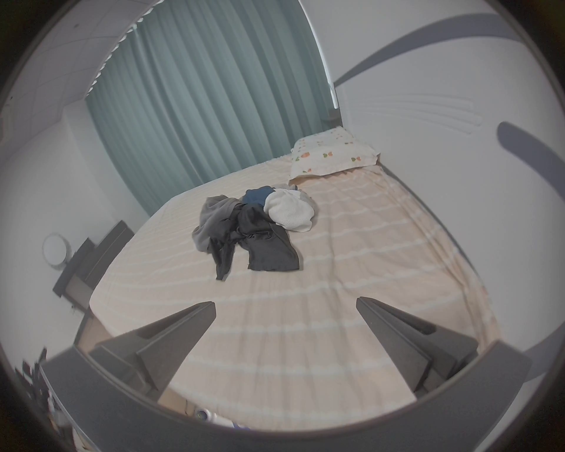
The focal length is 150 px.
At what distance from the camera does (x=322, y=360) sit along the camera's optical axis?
0.637 feet

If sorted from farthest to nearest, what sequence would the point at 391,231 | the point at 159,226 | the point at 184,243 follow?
the point at 159,226
the point at 184,243
the point at 391,231

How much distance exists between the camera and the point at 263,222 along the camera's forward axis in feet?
1.523

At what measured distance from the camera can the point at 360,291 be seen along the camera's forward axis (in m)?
0.264

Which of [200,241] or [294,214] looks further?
[200,241]

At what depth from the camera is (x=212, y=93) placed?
3.685 feet

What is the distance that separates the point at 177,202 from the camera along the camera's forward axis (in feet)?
4.396

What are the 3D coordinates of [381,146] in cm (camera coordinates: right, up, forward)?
(39.4, 31.6, 49.4)

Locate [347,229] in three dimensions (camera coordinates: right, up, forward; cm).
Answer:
(17.8, -0.8, 39.7)

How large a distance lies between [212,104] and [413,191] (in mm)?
1772

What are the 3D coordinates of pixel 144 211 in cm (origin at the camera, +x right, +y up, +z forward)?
(-261.3, 28.2, 227.4)

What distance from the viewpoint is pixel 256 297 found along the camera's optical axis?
0.331 meters

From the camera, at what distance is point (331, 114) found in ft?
3.706

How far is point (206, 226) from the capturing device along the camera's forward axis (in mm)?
495

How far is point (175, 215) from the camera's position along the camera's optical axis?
1032 millimetres

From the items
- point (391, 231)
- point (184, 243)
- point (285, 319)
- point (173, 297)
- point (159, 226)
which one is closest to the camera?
point (285, 319)

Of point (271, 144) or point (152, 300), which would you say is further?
point (271, 144)

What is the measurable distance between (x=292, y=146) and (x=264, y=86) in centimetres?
65.3

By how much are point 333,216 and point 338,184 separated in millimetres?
205

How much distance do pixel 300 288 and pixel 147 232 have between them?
134.7cm

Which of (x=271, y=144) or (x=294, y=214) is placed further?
(x=271, y=144)

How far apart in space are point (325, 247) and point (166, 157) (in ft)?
7.352

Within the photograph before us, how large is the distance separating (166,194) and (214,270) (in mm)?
2298
